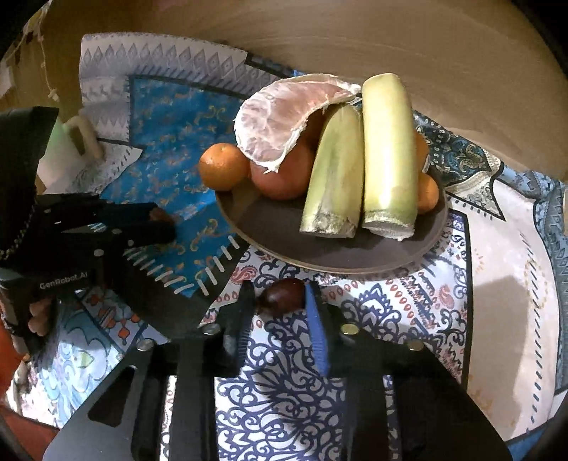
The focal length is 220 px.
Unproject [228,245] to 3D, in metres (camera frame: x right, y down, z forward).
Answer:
(-0.036, 0.007, 0.156)

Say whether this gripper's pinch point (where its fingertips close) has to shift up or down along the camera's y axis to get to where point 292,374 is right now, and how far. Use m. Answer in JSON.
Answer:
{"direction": "down", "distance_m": 0.035}

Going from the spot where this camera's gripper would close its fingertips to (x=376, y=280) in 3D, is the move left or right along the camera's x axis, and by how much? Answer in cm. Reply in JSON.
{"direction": "right", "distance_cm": 6.1}

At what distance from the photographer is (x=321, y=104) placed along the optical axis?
5.29 inches

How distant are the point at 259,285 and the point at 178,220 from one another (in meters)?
0.10

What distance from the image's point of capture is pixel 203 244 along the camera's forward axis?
158 mm

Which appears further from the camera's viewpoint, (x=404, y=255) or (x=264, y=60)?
(x=264, y=60)

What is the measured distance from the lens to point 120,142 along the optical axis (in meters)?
0.25

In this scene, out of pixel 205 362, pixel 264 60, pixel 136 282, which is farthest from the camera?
pixel 264 60

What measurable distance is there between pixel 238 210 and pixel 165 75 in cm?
20.4

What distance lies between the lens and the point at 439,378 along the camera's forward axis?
0.149 ft

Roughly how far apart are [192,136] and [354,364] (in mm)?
297

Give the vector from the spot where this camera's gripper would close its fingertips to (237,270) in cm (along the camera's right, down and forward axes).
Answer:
(-2.8, -1.4, 1.3)

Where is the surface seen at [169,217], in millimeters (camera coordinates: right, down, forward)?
(-93, -16, 172)

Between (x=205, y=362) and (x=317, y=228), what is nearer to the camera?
(x=205, y=362)

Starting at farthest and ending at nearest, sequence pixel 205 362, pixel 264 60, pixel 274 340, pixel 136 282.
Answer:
pixel 264 60
pixel 136 282
pixel 274 340
pixel 205 362

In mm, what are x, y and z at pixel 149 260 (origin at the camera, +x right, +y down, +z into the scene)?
(-100, 20, 149)

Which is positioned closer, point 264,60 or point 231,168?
point 231,168

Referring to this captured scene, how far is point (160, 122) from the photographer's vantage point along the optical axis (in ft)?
0.79

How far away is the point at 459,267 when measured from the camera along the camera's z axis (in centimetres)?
12.2

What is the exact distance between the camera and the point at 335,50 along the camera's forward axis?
19.6 cm

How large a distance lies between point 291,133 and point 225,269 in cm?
9.9

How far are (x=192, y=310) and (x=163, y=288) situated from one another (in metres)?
0.03

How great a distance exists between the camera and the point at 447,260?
126 millimetres

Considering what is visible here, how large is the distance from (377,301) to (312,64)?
28.9cm

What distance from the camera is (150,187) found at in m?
0.21

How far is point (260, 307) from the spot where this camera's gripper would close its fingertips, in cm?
1.5
